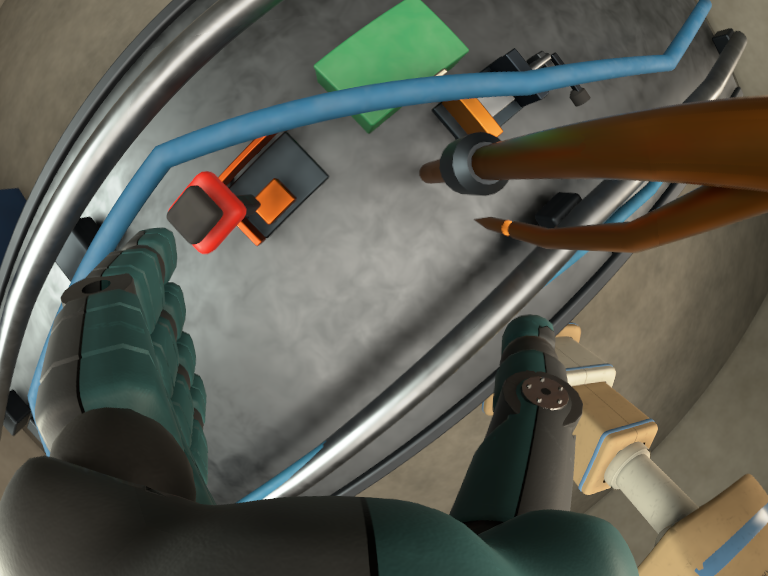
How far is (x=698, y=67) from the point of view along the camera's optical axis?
0.559m

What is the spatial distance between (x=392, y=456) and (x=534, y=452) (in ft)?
2.326

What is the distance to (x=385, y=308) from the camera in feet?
2.079

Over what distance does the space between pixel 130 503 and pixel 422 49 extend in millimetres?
566

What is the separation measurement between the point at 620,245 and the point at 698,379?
3.041m

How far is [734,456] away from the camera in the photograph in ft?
4.745

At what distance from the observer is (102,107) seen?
1.506 ft

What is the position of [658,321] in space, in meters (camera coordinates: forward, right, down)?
(1.706, 1.696, 0.207)

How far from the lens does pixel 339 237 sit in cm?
59.0

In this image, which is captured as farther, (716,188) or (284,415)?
(284,415)

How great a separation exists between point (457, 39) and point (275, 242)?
448 millimetres

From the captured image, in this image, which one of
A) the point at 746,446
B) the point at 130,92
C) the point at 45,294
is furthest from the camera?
the point at 746,446

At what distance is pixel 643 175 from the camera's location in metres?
0.128

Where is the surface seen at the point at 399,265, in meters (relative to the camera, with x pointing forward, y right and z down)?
(0.615, 0.027, -0.039)

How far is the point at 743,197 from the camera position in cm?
8.2

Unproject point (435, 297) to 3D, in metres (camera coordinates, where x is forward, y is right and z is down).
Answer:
(0.640, 0.094, 0.017)

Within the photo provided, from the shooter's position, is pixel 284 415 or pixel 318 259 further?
pixel 284 415

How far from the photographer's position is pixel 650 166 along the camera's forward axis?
4.64 inches

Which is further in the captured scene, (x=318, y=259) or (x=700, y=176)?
(x=318, y=259)

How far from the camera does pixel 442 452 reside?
5.655 ft

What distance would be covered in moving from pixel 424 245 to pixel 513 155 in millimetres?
373

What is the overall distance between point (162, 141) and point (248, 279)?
0.994 feet

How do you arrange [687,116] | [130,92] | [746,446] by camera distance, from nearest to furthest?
[687,116], [130,92], [746,446]
